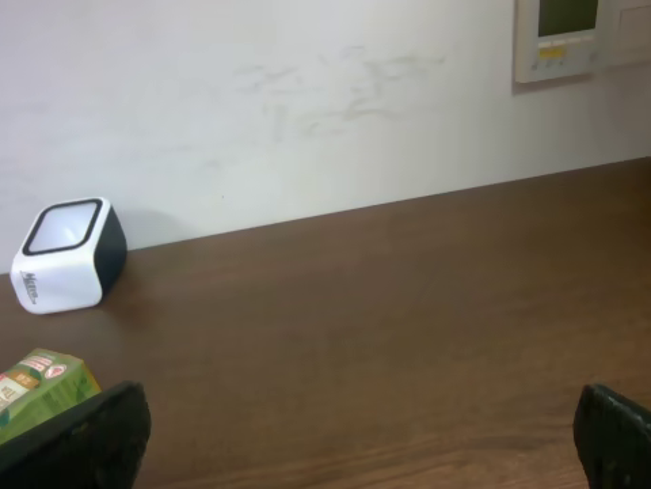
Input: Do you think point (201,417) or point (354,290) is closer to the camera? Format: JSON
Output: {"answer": "point (201,417)"}
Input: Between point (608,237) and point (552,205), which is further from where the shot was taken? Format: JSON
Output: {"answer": "point (552,205)"}
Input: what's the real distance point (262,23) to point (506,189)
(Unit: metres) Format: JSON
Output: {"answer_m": 0.395}
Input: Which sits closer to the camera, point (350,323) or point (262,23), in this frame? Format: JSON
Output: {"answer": "point (350,323)"}
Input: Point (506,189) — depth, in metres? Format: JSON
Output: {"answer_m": 0.621}
